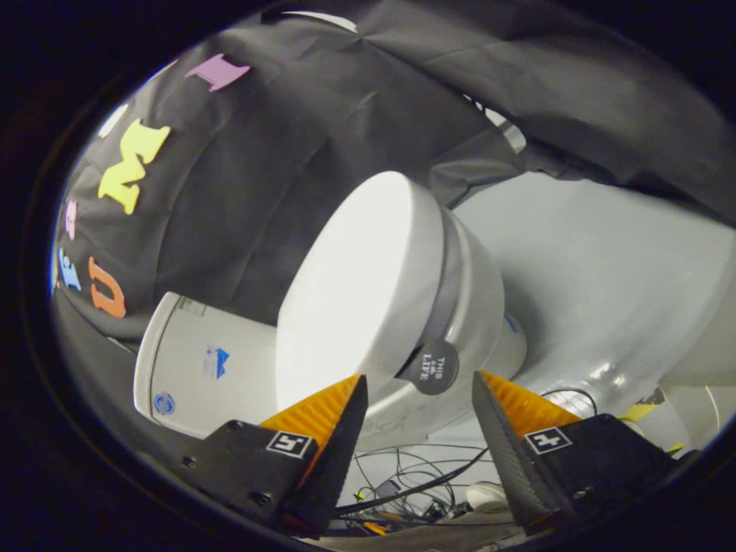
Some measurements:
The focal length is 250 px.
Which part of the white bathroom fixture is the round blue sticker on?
Tank
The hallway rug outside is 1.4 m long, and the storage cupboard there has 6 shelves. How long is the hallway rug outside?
The hallway rug is 1.4 m long.
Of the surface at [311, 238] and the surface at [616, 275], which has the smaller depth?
The surface at [616, 275]
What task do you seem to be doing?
I seem to be reaching for the tab on a toilet lid to lift it.
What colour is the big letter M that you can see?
Yellow
